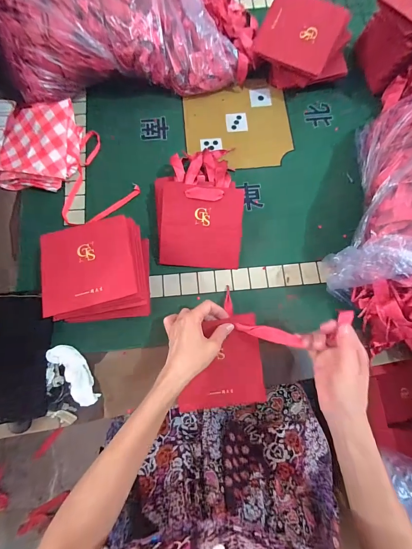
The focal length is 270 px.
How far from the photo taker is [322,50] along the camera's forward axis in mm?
508

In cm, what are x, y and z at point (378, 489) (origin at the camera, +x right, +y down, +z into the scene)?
(19.8, 24.7, 31.1)

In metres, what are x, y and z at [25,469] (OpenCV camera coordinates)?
(-0.544, 0.589, 0.819)

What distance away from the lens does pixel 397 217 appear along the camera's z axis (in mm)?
376

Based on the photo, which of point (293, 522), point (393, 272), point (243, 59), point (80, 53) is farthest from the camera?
point (243, 59)

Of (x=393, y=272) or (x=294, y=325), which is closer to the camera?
(x=393, y=272)

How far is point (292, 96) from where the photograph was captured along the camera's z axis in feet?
1.866

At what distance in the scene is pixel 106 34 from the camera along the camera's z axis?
1.496 feet

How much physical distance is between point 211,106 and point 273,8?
198mm

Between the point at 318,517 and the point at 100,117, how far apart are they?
0.798m

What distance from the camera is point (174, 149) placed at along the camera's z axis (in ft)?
1.803

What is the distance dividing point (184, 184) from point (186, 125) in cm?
18.0

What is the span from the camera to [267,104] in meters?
0.569

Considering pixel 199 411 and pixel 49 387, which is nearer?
pixel 49 387

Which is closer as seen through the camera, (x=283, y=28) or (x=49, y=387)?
(x=49, y=387)

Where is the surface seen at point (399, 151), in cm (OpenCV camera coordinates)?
(29.1, -18.6, 40.8)

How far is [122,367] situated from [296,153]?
519 mm

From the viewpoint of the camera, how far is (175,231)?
46.9 centimetres

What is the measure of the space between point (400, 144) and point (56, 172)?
1.895ft

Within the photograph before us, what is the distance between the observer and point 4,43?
0.466m

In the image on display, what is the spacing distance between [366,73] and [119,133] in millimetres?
519

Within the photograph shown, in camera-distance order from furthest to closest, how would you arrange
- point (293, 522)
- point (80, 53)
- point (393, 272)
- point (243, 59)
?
point (243, 59) > point (80, 53) > point (293, 522) > point (393, 272)

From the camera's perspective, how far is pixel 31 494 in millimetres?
801
